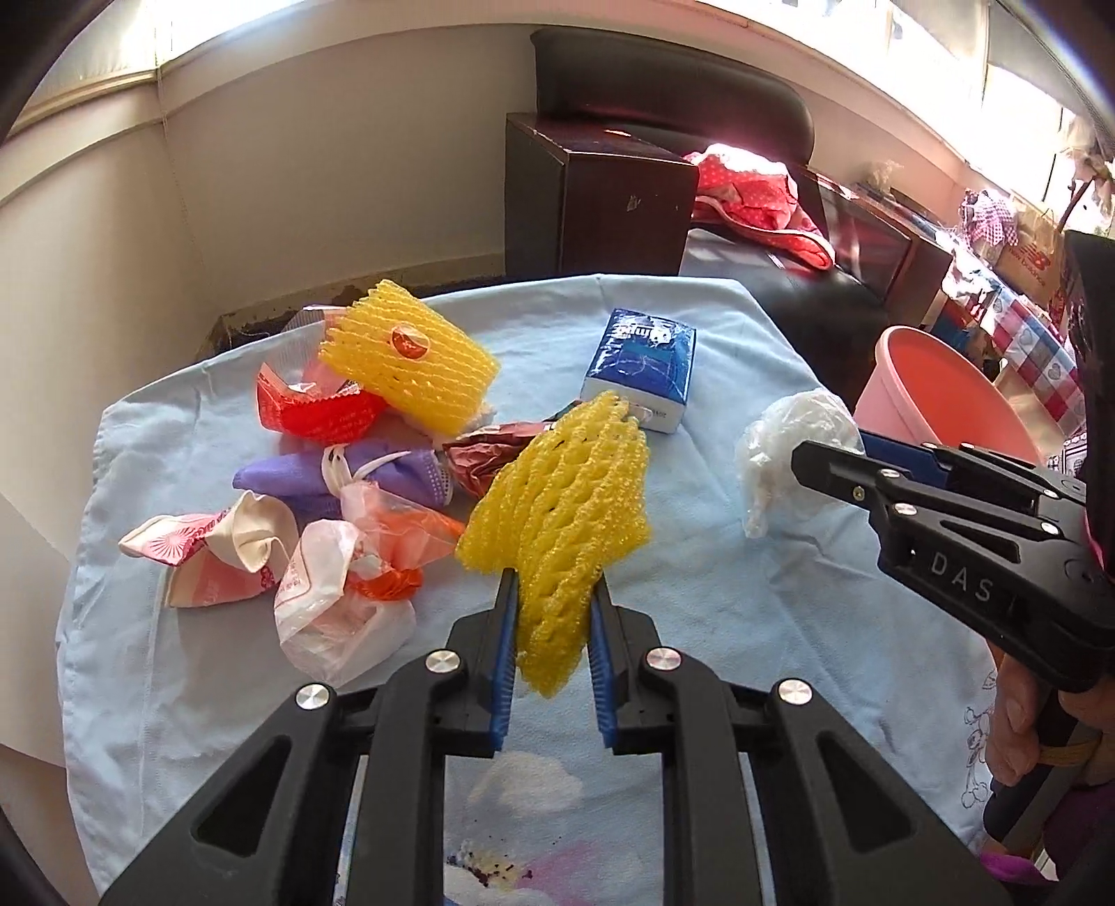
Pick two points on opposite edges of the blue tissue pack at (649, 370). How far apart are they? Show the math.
Actual size ≈ 5.1 cm
Edge pixels: (595, 352), (688, 384)
Apparent size = √((688 − 595)² + (384 − 352)²) = 98 px
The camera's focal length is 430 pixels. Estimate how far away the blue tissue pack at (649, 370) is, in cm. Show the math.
Depth = focal length × actual size ÷ apparent size = 430 × 5.1 ÷ 98 = 22.4 cm
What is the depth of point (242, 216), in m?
0.804
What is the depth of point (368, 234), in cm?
102.5
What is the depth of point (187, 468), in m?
0.190
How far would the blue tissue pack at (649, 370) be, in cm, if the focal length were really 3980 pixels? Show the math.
Depth = focal length × actual size ÷ apparent size = 3980 × 5.1 ÷ 98 = 207.1 cm
